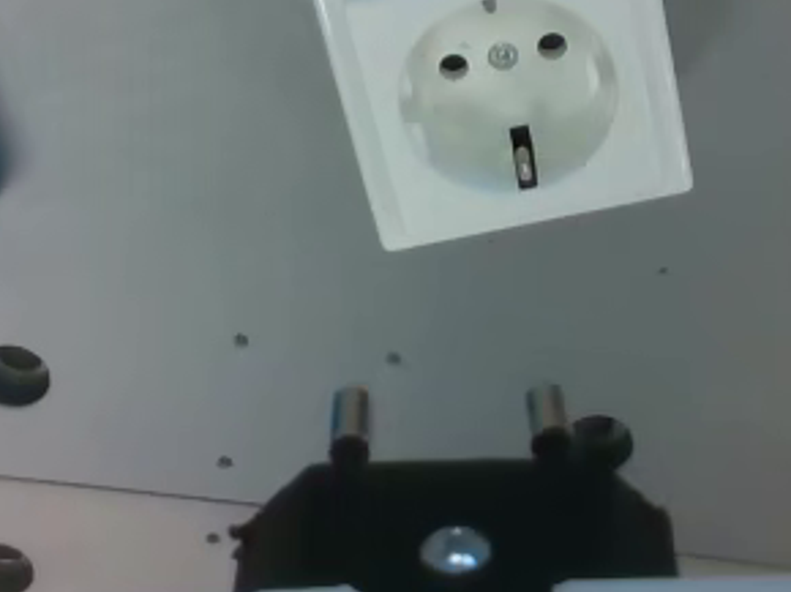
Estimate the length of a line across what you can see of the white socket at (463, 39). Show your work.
True size ≈ 6.0 cm
Endpoints: (333, 66), (662, 0)
Size in the image = √((662 - 333)² + (66 - 0)²) = 336 px
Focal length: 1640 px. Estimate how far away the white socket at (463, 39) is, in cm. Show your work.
Depth = focal length × true size / size in the image = 1640 × 6.0 / 336 = 29.3 cm
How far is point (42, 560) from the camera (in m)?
0.416
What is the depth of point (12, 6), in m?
0.343
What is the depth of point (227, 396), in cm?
39.1
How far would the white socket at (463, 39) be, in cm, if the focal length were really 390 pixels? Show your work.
Depth = focal length × true size / size in the image = 390 × 6.0 / 336 = 7.0 cm
